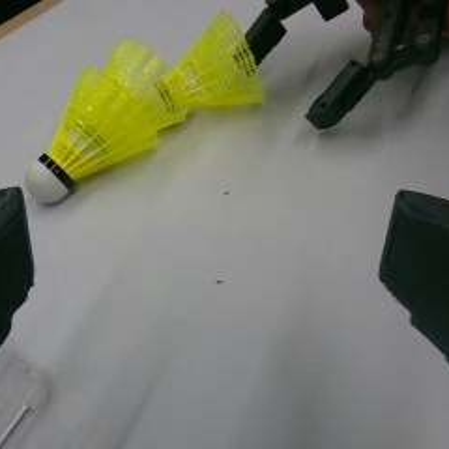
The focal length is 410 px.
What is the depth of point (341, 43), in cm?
33.8
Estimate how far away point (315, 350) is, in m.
0.16
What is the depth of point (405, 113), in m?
0.26
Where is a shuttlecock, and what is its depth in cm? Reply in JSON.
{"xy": [216, 79], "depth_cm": 26.6}
